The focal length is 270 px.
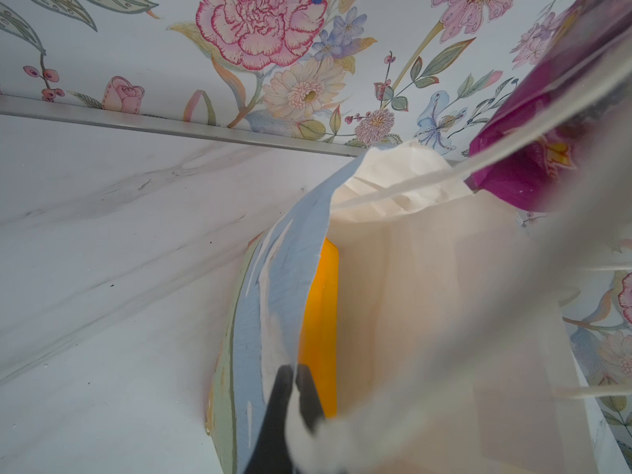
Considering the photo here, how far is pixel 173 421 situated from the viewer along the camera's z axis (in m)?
0.26

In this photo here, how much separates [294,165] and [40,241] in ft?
1.15

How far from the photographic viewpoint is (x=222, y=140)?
1.383 ft

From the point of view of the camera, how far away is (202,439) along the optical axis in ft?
0.88

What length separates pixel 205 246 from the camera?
0.34 m

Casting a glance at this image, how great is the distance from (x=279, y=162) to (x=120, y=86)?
0.804 feet

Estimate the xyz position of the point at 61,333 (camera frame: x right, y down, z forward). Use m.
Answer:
(-0.251, 0.089, 0.242)

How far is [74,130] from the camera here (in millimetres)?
311

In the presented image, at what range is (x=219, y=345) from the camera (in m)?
0.31

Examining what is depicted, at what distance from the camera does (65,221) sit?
274 millimetres

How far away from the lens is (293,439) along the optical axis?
0.07 meters

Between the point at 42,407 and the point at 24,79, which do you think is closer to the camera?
the point at 42,407

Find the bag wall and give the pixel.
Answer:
[280, 287]

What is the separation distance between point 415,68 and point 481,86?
0.597 feet

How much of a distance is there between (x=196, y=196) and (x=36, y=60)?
0.763ft

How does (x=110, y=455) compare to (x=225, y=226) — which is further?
(x=225, y=226)

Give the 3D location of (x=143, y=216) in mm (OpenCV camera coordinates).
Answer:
(-218, -24, 316)
